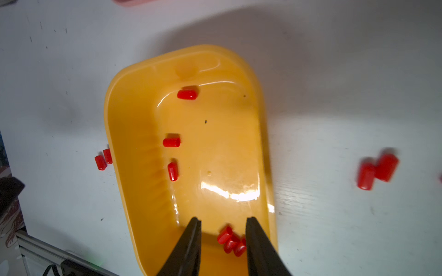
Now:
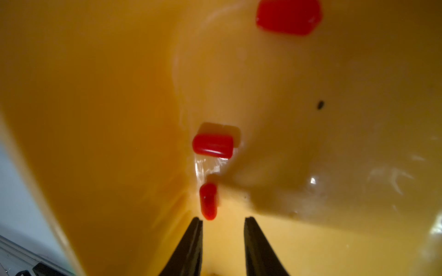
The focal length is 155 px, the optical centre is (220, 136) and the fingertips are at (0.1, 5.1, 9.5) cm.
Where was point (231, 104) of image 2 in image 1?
[176, 123]
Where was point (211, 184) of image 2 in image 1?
[173, 161]
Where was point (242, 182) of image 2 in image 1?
[186, 159]
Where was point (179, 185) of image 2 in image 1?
[158, 164]
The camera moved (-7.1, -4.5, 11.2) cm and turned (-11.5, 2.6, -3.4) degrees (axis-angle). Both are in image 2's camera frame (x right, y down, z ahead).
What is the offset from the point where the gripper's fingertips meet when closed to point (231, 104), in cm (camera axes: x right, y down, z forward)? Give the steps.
Same point in image 1: (176, 123)
Lens distortion: small
Corrected for the turn = (176, 123) rotated by (11.5, -2.6, 3.4) degrees = (168, 87)
Shift in x = 168 - 231 = -63 px
Pixels from centre = 168 - 220 = -52 px
Depth = (focal length × move right - pixels from centre × move ahead) / shift = (155 × (-7.1) - (-52) × 11.2) / (-63) = (-1100.5 - (-582.4)) / (-63) = -518.1 / (-63) = 8.2 cm
Right of the camera = (x - centre x) × depth / focal length = (231 - 220) × 8.2 / 155 = 0.6 cm
Down from the camera = (y - centre y) × depth / focal length = (104 - 136) × 8.2 / 155 = -1.7 cm
From the fingertips = (right, down, depth) - fingertips = (0.6, -1.7, 8.2) - (0.1, 5.1, 9.5) = (0.5, -6.8, -1.3) cm
Would the fingertips close on that exact spot? no
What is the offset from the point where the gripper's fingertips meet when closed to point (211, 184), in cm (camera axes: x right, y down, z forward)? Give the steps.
Same point in image 1: (173, 161)
Lens distortion: small
Corrected for the turn = (173, 161) rotated by (11.5, -2.6, 3.4) degrees = (165, 127)
Shift in y = 127 - 184 = -57 px
Pixels from centre = 127 - 136 = -9 px
Depth = (focal length × move down - pixels from centre × move ahead) / shift = (155 × (-4.5) - (-9) × 11.2) / (-57) = (-697.5 - (-100.8)) / (-57) = -596.7 / (-57) = 10.5 cm
Right of the camera ≈ -0.6 cm
Down from the camera ≈ 3.0 cm
From the fingertips = (right, down, depth) - fingertips = (-0.6, 3.0, 10.5) - (0.1, 5.1, 9.5) = (-0.7, -2.1, 1.0) cm
Would the fingertips close on that exact spot? no
